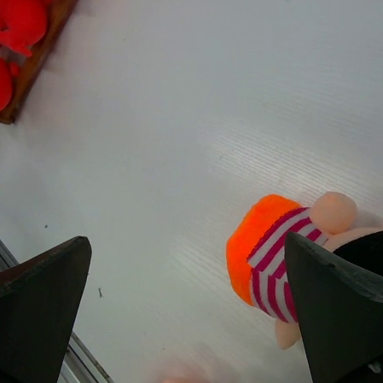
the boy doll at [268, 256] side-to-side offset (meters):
right: 0.053
